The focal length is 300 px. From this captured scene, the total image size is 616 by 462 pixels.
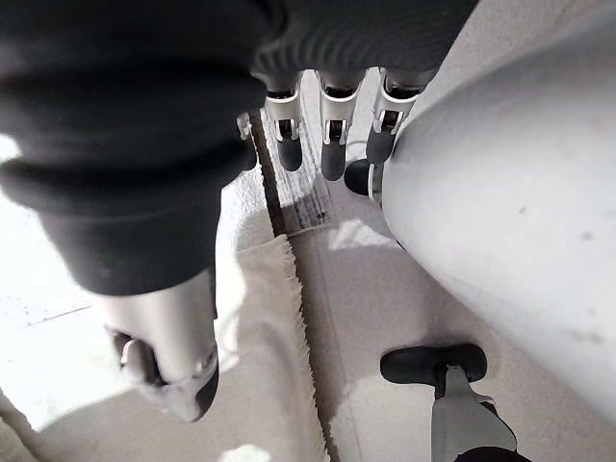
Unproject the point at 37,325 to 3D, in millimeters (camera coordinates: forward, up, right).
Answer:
(325, -86, -275)

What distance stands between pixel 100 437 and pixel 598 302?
0.448 metres

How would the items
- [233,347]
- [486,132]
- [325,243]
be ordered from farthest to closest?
[325,243]
[233,347]
[486,132]

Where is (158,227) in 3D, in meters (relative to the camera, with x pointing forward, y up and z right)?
(0.077, 0.005, -0.034)

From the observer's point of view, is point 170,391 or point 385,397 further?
point 385,397

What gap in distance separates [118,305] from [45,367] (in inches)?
12.24

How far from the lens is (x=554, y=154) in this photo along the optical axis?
0.277ft

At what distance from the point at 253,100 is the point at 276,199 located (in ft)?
1.678

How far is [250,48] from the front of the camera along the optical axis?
65 mm

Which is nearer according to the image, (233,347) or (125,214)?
(125,214)

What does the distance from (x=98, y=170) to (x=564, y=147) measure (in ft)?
0.380

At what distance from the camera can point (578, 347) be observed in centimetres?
7.9

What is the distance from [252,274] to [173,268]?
0.344m

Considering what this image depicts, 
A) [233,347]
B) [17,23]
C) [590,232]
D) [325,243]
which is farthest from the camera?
[325,243]

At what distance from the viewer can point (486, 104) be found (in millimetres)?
110

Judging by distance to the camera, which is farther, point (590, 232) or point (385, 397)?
point (385, 397)

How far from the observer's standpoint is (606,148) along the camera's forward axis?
0.242ft

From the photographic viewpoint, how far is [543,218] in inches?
3.39

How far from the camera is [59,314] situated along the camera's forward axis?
1.092 feet

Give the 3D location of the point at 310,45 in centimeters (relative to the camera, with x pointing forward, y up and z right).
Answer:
(7.3, 4.8, 0.4)

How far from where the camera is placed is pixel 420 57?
8.3 centimetres

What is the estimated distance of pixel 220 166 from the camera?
0.077 metres

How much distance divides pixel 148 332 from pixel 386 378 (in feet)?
2.055
